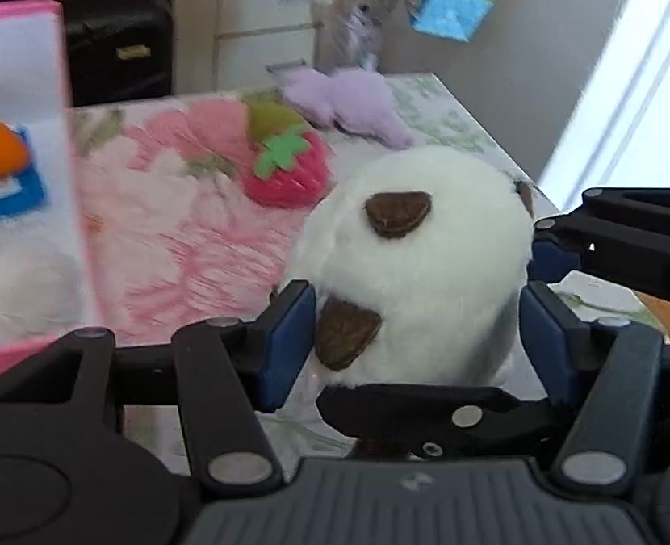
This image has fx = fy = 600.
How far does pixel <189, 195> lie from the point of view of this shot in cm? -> Approximately 43.5 cm.
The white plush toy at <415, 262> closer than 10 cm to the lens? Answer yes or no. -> No.
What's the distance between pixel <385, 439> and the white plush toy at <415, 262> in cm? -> Somewhere around 4.8 cm.
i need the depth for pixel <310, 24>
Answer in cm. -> 127.1 cm from the camera.
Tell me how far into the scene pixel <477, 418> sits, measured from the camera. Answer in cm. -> It's roughly 14.0 cm from the lens.
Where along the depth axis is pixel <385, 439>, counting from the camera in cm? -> About 15.4 cm from the camera.
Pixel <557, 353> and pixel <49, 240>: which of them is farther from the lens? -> pixel <49, 240>
